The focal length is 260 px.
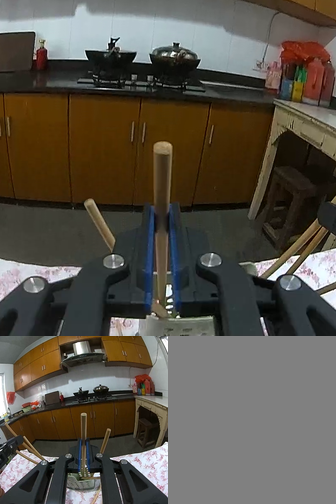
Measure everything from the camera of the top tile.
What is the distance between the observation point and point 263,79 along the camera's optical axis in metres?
1.95

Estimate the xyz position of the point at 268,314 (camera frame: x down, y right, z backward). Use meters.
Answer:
(0.047, 0.032, -0.068)

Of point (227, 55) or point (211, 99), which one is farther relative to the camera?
point (227, 55)

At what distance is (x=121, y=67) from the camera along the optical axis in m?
1.42

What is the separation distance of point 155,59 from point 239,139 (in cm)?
70.5

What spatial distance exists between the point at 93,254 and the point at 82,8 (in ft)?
5.29

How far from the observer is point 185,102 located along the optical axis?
1355mm

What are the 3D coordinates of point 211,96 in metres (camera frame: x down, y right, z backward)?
(-0.395, 0.243, -1.382)

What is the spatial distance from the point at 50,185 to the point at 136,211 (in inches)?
22.39

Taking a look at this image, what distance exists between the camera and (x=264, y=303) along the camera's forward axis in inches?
2.68

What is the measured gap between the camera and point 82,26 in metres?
1.56

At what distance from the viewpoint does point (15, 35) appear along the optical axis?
4.746 feet

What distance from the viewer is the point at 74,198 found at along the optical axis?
1.52 m

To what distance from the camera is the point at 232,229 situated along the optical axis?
157.5cm

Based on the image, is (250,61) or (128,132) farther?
(250,61)

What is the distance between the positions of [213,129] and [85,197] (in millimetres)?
872

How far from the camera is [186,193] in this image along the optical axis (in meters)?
1.64

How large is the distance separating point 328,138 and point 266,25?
130.1 centimetres

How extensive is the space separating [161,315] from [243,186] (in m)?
1.57

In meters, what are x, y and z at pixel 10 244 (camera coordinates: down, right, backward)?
(0.430, -0.843, -1.159)

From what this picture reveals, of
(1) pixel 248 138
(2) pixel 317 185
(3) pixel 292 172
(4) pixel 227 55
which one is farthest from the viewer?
(4) pixel 227 55

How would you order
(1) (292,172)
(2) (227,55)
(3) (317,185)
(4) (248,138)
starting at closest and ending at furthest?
(3) (317,185), (1) (292,172), (4) (248,138), (2) (227,55)

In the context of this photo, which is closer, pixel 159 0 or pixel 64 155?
pixel 64 155
